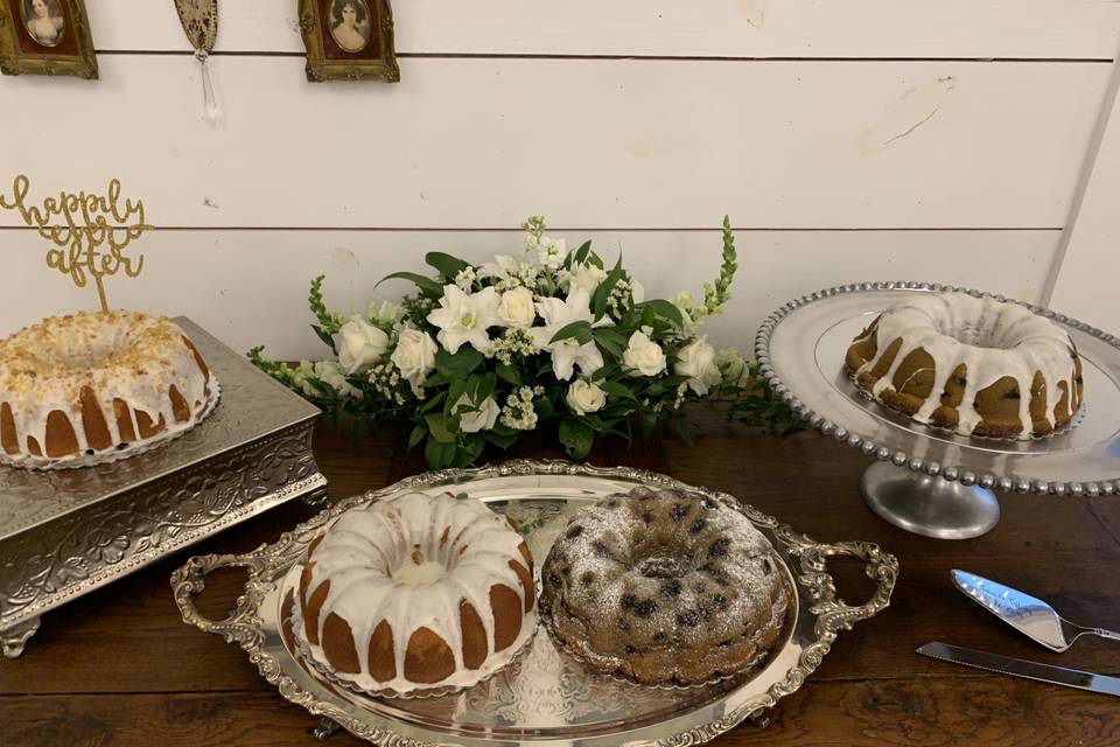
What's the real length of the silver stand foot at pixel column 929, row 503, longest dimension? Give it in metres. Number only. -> 0.161
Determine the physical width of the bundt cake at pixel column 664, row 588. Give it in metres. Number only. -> 0.229
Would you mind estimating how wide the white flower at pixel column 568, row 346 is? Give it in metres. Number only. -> 0.089
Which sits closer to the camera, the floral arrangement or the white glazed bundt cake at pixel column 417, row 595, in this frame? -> white glazed bundt cake
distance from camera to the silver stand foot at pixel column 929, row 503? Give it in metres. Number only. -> 1.207
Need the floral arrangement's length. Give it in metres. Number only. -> 0.584
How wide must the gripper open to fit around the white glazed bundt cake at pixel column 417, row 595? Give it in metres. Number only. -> 0.214
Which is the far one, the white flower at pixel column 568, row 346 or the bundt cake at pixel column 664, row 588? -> white flower
